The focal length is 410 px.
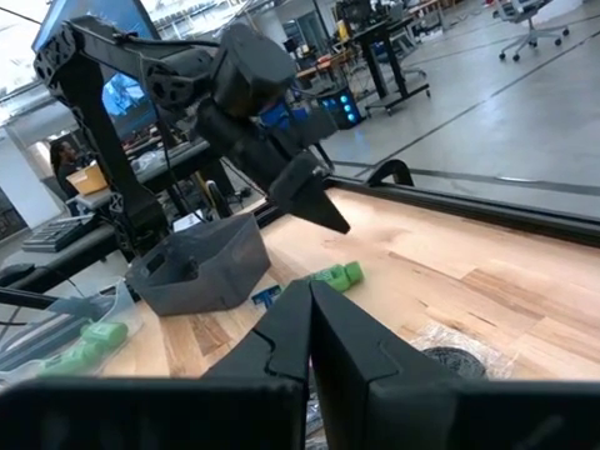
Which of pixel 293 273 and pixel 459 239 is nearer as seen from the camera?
pixel 459 239

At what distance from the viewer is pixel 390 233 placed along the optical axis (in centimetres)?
56.3

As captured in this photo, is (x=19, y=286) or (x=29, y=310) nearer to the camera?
(x=29, y=310)

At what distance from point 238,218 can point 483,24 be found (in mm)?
6228

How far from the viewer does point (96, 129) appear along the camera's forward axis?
0.604 m

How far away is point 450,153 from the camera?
3.245 m

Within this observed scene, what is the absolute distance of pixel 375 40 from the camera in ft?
14.979

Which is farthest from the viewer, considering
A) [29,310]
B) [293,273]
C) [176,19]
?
[176,19]

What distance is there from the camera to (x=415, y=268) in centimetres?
46.9

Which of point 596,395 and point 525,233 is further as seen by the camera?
point 525,233

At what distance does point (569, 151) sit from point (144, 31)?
2542 mm

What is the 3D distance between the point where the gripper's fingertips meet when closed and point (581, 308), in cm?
31.5

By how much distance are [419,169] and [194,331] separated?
291.3 centimetres

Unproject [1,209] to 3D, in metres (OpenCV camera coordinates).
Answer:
(-3.546, -0.187, 4.530)

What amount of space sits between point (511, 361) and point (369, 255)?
0.238m

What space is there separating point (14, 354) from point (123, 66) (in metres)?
0.476

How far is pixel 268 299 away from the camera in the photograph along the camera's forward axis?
526mm

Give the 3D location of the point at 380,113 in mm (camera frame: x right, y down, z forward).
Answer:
(967, -1360, 5009)

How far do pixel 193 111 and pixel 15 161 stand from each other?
17.191 ft

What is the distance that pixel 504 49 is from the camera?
16.735 ft

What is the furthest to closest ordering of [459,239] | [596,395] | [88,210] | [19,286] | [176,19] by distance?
[176,19] > [88,210] > [19,286] > [459,239] > [596,395]

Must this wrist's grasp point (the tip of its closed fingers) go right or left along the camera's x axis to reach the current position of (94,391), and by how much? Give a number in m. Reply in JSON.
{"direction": "left", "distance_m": 0.020}

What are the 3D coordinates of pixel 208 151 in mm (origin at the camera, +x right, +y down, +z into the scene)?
(-299, -237, 1295)

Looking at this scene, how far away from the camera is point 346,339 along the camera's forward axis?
0.071 m

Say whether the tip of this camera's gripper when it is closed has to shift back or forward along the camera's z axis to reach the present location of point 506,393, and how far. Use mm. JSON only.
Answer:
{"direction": "back", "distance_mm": 74}

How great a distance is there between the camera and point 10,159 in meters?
4.492

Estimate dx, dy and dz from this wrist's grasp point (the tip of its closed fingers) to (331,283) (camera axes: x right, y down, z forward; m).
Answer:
(0.035, 0.051, 0.379)
